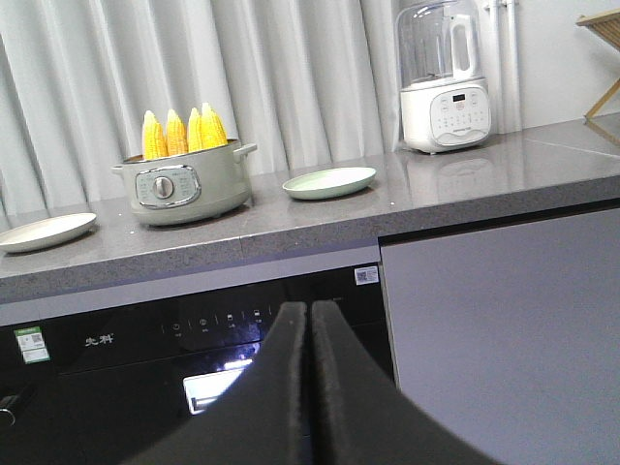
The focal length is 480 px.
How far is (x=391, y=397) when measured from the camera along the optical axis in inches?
3.02

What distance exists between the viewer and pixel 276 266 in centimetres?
81.8

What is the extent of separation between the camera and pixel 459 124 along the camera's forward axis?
1.175 metres

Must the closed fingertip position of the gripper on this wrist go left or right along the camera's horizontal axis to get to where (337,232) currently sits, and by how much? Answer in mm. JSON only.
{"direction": "right", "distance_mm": 46}

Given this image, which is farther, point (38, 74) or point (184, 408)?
point (38, 74)

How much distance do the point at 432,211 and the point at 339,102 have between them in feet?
2.250

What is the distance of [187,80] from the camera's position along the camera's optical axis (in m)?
1.350

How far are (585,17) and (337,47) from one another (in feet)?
2.112

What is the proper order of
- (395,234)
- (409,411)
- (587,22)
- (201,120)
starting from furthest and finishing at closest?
1. (587,22)
2. (201,120)
3. (395,234)
4. (409,411)

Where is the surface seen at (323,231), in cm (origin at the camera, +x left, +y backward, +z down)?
(-2.2, -79.0, 2.1)

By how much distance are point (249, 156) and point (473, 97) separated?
63.3cm

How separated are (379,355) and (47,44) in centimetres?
122.2

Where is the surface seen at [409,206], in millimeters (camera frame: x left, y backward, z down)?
(-166, -800, -19)

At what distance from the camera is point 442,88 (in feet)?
3.805

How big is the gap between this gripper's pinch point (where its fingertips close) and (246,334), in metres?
0.761

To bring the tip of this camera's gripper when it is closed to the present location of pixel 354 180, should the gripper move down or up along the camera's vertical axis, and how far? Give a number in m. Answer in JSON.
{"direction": "up", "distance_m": 0.110}

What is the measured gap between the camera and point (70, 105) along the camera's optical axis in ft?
4.472

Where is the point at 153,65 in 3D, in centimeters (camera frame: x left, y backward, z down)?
(43.1, -133.0, -42.3)

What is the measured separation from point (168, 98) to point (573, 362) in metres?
1.149

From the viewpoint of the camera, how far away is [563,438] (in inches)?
36.28

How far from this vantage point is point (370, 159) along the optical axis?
1330 mm

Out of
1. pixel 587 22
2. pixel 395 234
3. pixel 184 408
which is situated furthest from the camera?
pixel 587 22

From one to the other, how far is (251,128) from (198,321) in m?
0.713

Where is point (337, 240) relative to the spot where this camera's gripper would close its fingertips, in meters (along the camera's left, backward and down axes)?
(-0.046, -0.675, 0.008)

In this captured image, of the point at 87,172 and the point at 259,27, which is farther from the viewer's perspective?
the point at 87,172

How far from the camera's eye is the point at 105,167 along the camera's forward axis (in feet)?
4.591

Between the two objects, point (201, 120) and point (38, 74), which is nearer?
point (201, 120)
